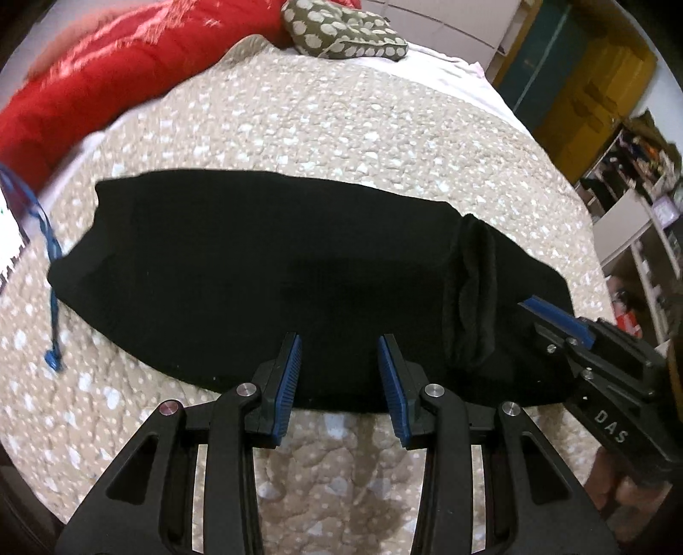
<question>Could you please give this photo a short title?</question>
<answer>Black cloth on a bed</answer>
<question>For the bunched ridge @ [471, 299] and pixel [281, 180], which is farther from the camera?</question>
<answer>Pixel [281, 180].</answer>
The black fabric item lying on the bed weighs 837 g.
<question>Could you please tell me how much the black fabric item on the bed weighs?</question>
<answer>The black fabric item weighs 837 g.</answer>
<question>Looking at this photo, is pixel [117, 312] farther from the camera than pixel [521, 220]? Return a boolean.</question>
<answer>False</answer>
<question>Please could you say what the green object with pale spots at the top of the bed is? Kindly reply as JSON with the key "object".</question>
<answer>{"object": "pillow"}</answer>
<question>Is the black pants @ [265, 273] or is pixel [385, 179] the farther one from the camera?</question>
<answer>Pixel [385, 179].</answer>
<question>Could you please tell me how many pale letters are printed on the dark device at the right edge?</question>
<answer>There are three letters.</answer>
